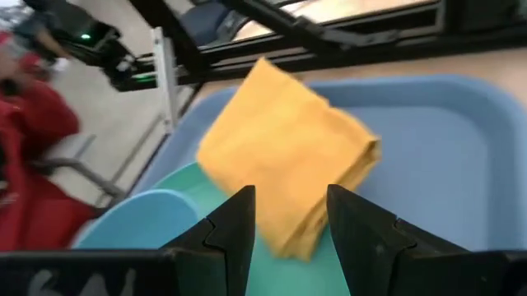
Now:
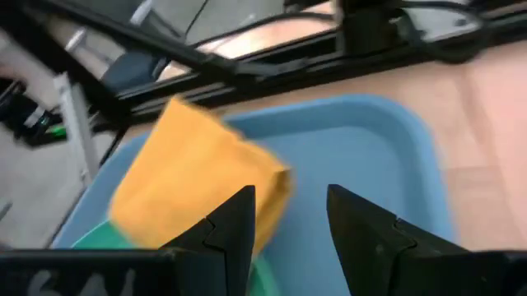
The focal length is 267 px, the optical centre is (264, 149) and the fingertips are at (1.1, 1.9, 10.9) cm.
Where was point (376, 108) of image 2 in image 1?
[474, 91]
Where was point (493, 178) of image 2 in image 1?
out of view
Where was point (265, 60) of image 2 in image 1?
[352, 28]
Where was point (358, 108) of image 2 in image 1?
[451, 90]
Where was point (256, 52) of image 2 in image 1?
[343, 18]
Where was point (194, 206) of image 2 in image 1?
[278, 162]
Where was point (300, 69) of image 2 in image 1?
[390, 42]
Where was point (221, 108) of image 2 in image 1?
[301, 73]
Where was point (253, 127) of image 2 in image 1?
[335, 96]
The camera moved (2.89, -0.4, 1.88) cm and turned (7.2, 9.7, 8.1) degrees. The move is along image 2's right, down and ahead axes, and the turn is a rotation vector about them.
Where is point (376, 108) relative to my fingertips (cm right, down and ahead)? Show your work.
Same point in image 1: (474, 91)
Lens distortion: small, but the point shifts too little to triangulate reliably
Estimated depth ≈ 20.7 cm
Right of the camera = (x − centre x) × depth / focal length = (376 − 264) × 20.7 / 267 = 8.7 cm
Down from the camera = (y − centre y) × depth / focal length = (108 − 149) × 20.7 / 267 = -3.2 cm
From the fingertips = (right, down, depth) − fingertips = (8.7, -3.2, 20.7) − (1.1, 1.9, 10.9) = (7.6, -5.1, 9.8) cm
Between the fingers? no
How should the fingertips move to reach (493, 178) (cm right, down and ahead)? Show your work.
Same point in image 1: out of view, so can't triangulate
Estimated depth ≈ 16.1 cm
Right of the camera ≈ 14.0 cm
Down from the camera ≈ 1.8 cm
From the fingertips = (right, down, depth) − fingertips = (14.0, 1.8, 16.1) − (1.1, 1.9, 10.9) = (12.9, -0.1, 5.2) cm
Between the fingers? no
